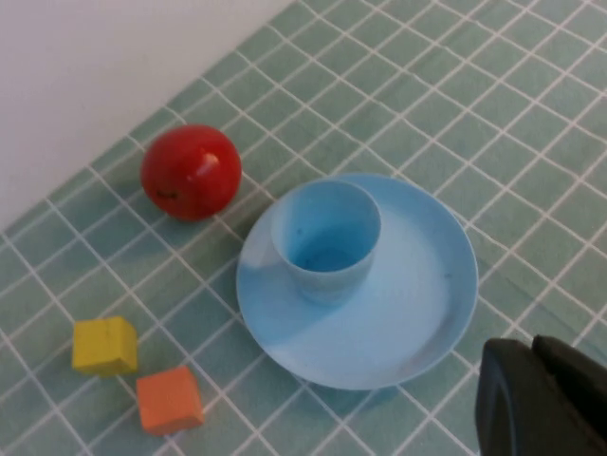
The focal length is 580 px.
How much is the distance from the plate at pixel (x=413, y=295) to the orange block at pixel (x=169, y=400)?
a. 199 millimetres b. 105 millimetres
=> a. 199 millimetres
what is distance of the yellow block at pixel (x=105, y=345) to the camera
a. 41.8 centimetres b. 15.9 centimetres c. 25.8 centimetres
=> a. 41.8 centimetres
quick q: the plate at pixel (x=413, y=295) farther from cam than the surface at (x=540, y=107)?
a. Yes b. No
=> b. No
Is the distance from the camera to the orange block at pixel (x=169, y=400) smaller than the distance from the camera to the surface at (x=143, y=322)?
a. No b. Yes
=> b. Yes
